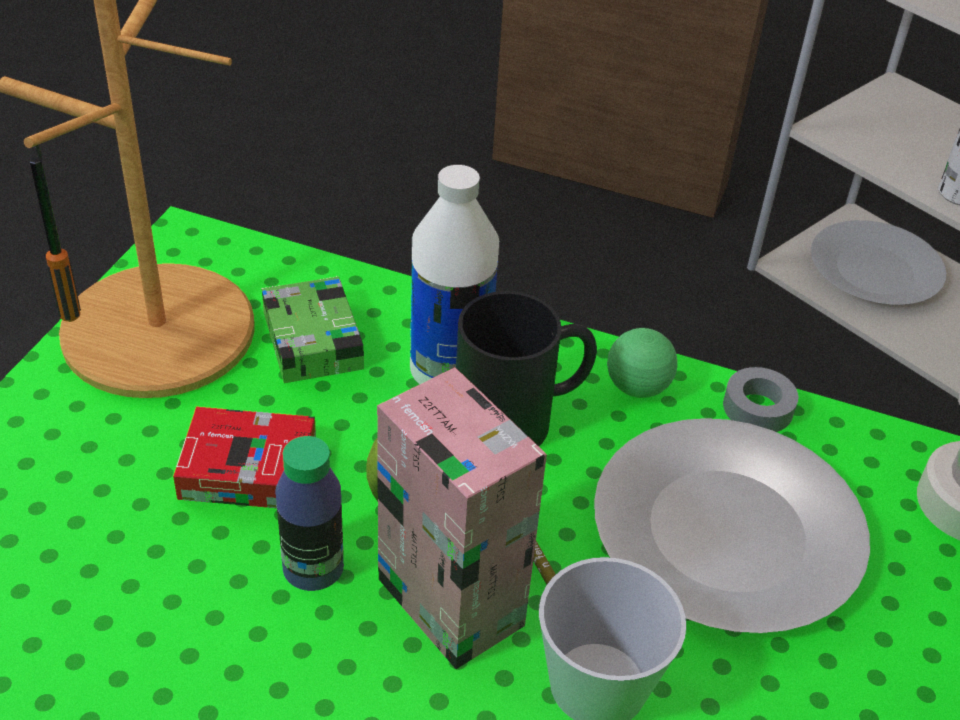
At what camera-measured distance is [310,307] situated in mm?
1067

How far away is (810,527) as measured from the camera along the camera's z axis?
950 mm

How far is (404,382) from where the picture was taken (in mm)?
1049

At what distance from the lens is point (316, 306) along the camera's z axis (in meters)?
1.068

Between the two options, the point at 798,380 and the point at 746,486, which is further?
the point at 798,380

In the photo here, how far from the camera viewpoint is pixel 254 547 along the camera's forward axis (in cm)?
91.8

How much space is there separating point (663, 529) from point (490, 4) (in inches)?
82.42

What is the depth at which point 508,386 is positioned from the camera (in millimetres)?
940

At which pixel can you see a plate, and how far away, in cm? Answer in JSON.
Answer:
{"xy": [735, 523], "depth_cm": 95.2}

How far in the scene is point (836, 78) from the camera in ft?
8.757

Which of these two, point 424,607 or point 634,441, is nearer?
point 424,607

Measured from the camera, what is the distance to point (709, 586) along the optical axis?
0.908m

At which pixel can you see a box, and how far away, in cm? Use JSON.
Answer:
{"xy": [236, 455], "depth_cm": 94.5}

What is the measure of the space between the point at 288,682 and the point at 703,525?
324 mm

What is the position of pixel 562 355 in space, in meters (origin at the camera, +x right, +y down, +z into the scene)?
(0.070, -0.004, 1.082)

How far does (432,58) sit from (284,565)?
75.46 inches

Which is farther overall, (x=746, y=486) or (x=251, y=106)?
(x=251, y=106)

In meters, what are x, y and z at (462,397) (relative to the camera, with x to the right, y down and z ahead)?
(-0.011, 0.023, 0.790)

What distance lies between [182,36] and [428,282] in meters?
1.890
